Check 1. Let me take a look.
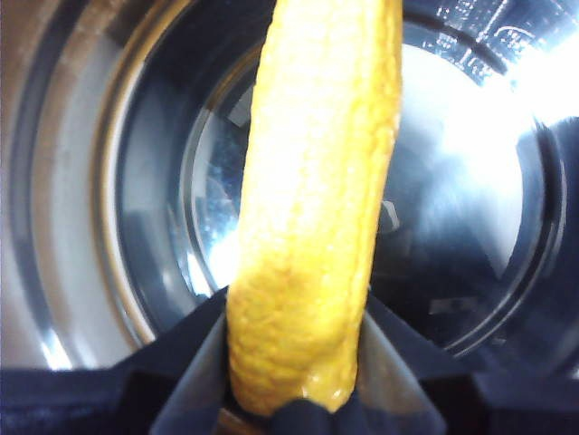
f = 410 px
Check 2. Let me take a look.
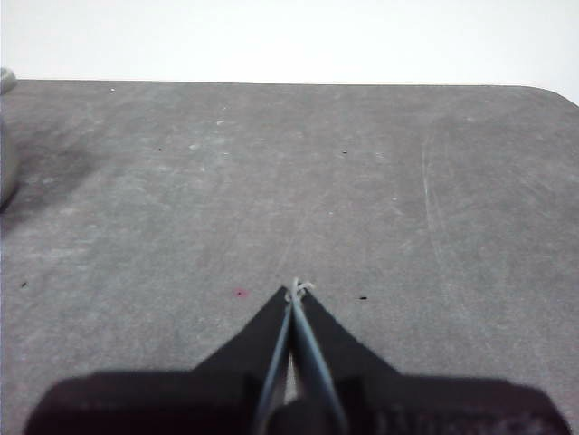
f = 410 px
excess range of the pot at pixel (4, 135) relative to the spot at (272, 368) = 269mm.
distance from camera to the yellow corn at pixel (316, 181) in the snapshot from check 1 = 98mm.
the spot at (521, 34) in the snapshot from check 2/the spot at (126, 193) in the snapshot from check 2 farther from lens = The spot at (521, 34) in the snapshot from check 2.
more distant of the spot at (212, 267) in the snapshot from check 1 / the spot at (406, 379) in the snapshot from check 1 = The spot at (212, 267) in the snapshot from check 1.
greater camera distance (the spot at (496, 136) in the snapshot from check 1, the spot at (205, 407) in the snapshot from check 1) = The spot at (496, 136) in the snapshot from check 1.
